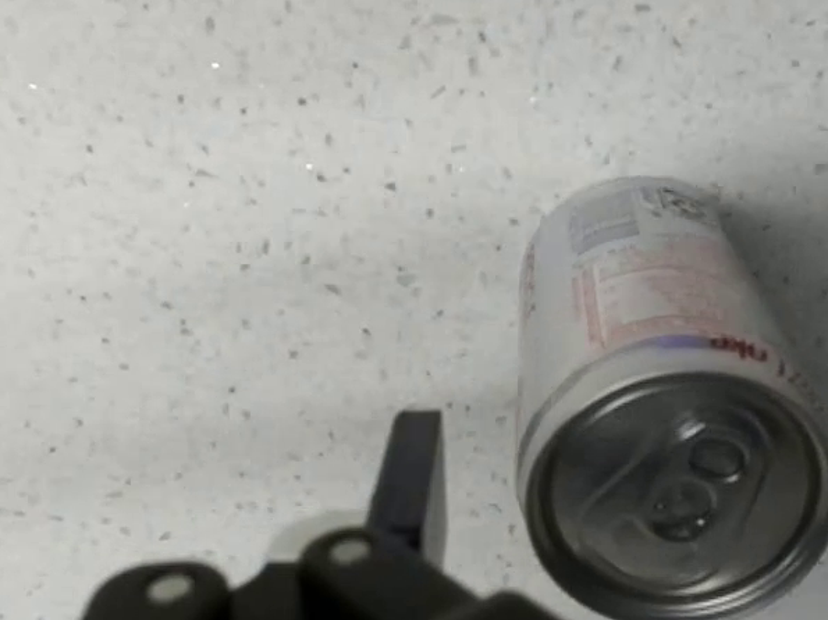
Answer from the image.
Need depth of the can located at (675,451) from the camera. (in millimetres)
170 millimetres
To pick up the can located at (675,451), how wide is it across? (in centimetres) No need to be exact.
5 centimetres
